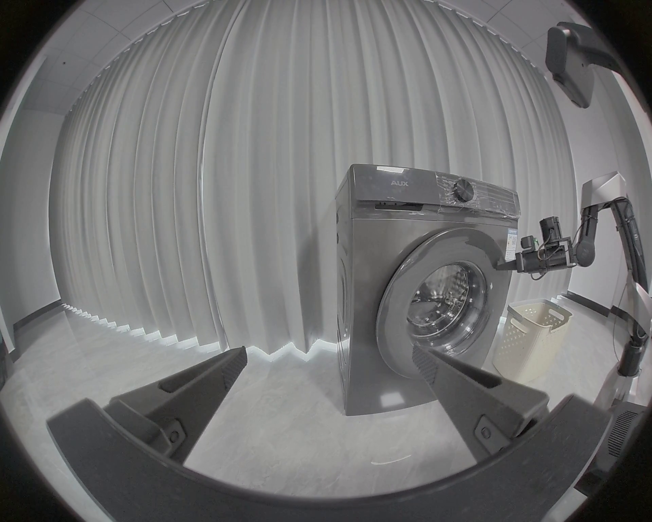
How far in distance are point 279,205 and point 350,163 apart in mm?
388

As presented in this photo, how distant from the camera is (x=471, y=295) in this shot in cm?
48.0

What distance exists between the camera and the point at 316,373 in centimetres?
79.3

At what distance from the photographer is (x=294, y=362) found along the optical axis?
0.871m

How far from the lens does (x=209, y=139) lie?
2.124 feet

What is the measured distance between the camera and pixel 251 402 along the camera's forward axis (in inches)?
23.45

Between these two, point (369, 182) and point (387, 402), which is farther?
point (387, 402)

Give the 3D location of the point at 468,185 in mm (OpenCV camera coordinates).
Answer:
(371, -194, 356)

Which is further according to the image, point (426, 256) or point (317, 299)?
point (317, 299)

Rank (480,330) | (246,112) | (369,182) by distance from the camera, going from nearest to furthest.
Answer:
1. (369,182)
2. (480,330)
3. (246,112)

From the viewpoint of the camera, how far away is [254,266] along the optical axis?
30.44 inches

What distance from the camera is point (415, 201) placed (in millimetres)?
365

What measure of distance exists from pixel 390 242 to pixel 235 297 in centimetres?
80.9

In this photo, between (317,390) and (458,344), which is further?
(317,390)

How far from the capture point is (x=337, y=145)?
0.724 meters

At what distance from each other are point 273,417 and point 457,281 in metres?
0.851

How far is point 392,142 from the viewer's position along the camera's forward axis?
2.581 feet

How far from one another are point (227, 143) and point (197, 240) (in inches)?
20.15

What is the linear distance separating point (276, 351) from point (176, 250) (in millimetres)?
799

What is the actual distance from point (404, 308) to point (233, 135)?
100.0cm

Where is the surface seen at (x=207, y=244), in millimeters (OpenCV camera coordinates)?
(-568, -79, 759)

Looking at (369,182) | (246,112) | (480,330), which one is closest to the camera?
(369,182)

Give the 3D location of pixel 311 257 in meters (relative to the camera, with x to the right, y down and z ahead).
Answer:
(-0.067, -0.017, 0.867)
